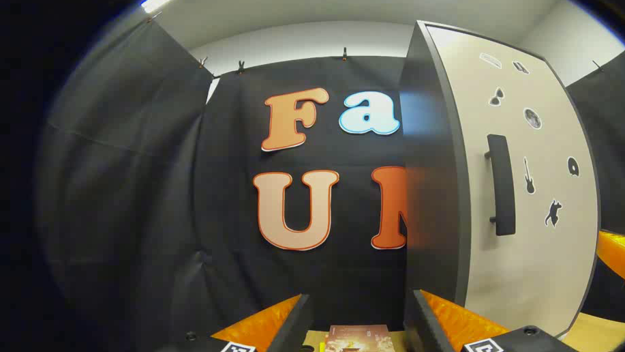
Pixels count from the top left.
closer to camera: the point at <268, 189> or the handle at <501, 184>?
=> The handle at <501, 184> is in front.
